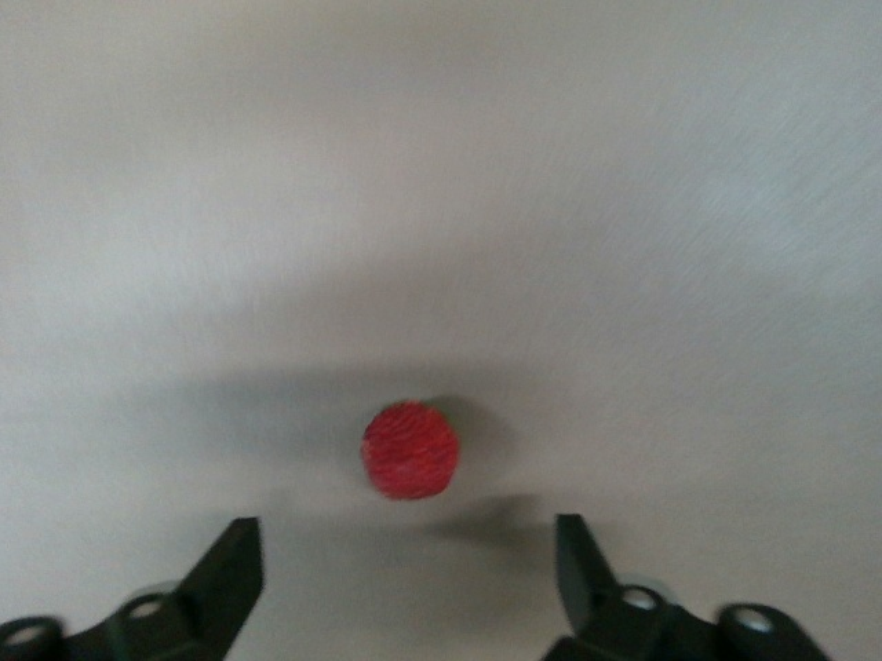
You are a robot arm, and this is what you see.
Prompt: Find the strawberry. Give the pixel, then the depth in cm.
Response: (409, 450), 16.3 centimeters

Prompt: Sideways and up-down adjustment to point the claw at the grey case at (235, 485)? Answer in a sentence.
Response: I can't answer that: there isn't a grey case in the photo.

